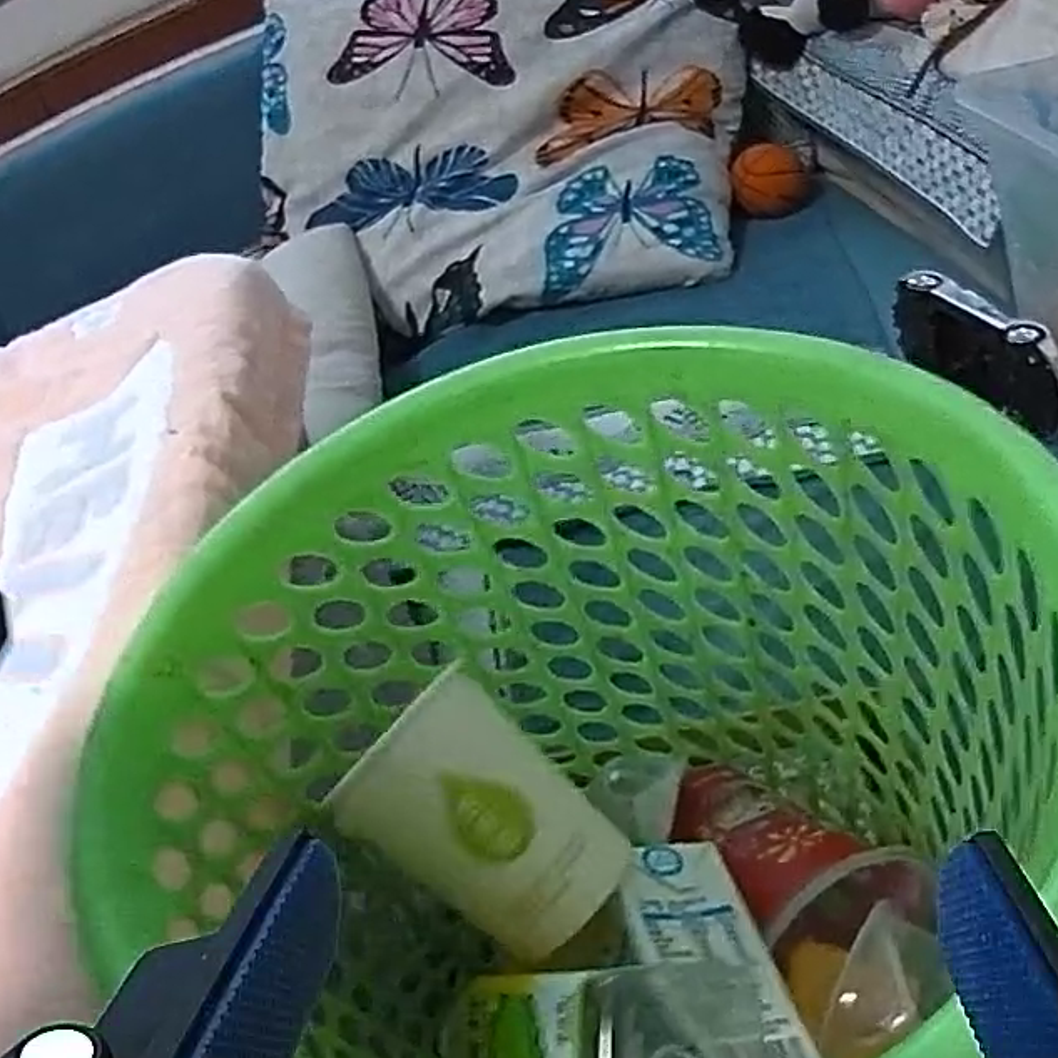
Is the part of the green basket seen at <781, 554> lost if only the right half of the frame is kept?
no

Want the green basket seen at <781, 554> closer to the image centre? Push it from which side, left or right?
right

